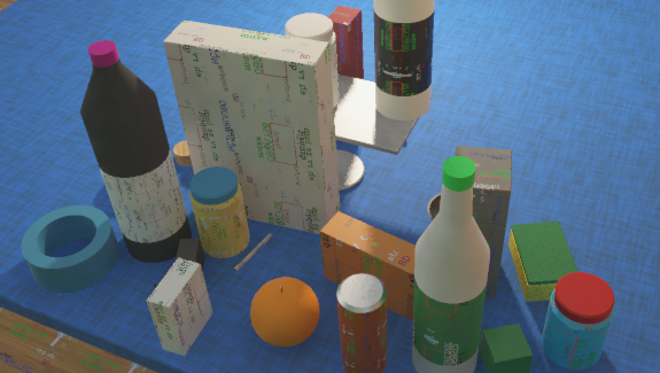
[INFO] the sponge at (x=540, y=257) z-depth: 93.5cm
[INFO] point (x=574, y=220) range from camera: 103.1cm
[INFO] distance between point (x=574, y=220) and the bottle at (x=403, y=16): 38.4cm
[INFO] measured depth of the cube at (x=505, y=354): 83.0cm
[INFO] the bottle at (x=403, y=16) distance from lens: 89.3cm
[INFO] point (x=479, y=279) camera distance: 74.1cm
[INFO] point (x=568, y=286) camera distance: 82.2cm
